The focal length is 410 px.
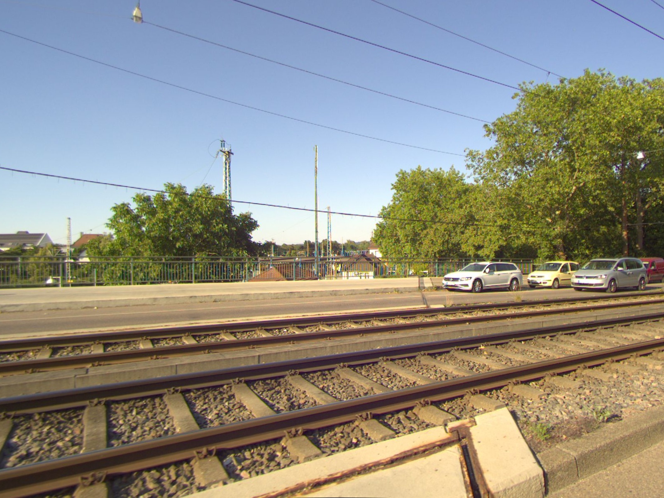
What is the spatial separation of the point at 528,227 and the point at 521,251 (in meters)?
3.21

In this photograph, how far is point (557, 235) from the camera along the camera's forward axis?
35166 mm

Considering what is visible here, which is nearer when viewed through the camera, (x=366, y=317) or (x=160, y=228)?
(x=366, y=317)

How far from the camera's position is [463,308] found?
1021 centimetres

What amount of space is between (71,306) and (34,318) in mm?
2262

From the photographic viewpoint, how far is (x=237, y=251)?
23122 millimetres

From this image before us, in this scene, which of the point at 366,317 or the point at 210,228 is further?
the point at 210,228

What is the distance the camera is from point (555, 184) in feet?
97.3

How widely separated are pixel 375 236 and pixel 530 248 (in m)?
38.0

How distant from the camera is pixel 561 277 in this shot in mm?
23009

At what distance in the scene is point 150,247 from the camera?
2216cm

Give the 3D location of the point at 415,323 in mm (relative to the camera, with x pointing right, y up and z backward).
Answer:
(1460, -1265, -7134)

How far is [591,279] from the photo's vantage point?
802 inches

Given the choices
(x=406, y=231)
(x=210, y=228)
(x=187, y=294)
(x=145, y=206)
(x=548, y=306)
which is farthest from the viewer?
(x=406, y=231)

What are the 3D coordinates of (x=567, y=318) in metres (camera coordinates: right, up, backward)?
(5.02, -1.41, -8.61)

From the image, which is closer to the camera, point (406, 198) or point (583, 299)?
point (583, 299)

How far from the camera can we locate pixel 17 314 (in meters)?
10.4

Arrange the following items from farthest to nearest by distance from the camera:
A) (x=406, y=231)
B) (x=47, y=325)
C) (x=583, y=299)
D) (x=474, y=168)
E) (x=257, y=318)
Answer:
(x=406, y=231) > (x=474, y=168) > (x=583, y=299) > (x=47, y=325) > (x=257, y=318)

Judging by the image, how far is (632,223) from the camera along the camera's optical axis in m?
40.8

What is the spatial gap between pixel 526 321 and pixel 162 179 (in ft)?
73.4

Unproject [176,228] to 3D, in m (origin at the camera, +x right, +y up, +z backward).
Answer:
(-8.67, 1.10, -22.89)

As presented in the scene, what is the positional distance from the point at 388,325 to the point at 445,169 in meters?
60.4

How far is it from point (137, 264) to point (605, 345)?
22.3 meters
